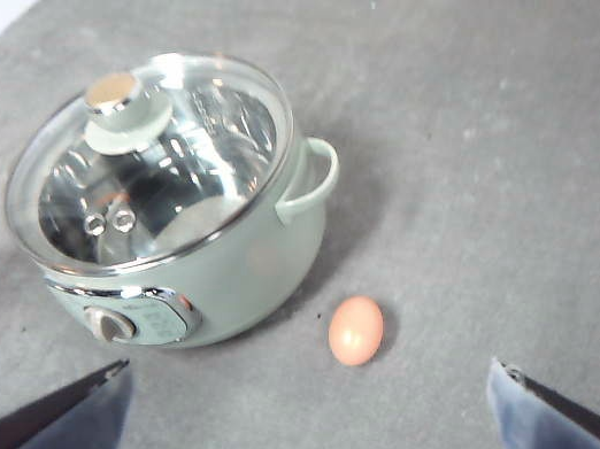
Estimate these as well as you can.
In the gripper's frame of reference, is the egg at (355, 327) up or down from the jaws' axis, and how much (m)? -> Go 0.112 m down.
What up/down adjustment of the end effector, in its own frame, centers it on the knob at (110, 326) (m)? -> Shift 0.105 m down.
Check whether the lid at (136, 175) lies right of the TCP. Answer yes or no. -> no
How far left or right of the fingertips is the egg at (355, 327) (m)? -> That's 0.026 m right.
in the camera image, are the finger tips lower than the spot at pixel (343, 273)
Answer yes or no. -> Yes.
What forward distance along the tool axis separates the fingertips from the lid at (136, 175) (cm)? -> Approx. 37.7 cm.
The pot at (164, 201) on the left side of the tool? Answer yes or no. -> yes
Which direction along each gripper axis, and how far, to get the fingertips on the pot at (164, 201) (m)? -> Go 0.155 m left, 0.046 m down and 0.389 m forward.
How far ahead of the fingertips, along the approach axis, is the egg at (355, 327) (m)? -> Still 0.244 m.
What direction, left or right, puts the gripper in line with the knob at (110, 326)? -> Left for the knob at (110, 326).
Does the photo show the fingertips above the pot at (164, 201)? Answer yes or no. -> No.
